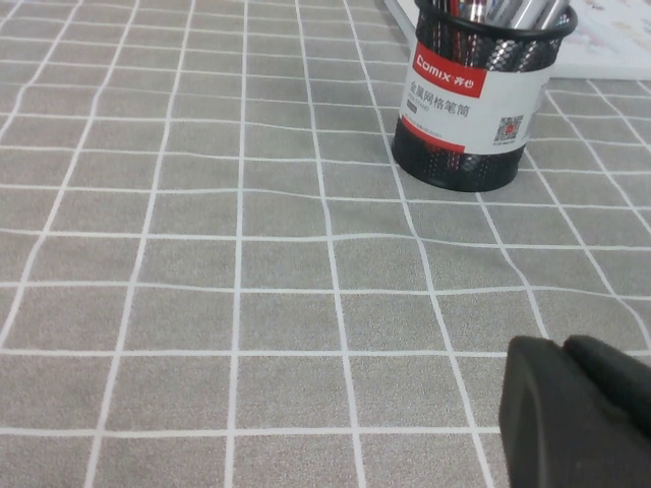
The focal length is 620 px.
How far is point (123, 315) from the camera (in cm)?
27.7
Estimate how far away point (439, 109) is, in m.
0.34
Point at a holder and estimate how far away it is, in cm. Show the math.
Position in the image: (469, 111)
Edge pixels: (406, 79), (540, 100)
Size in pixels = sqrt((540 - 406)^2 + (100 - 79)^2) = 136 px
Physical size: about 7.4 cm
Depth = focal length * physical size / size in pixels = 620 * 7.4 / 136 = 33.7 cm
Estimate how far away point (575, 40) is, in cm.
53.9
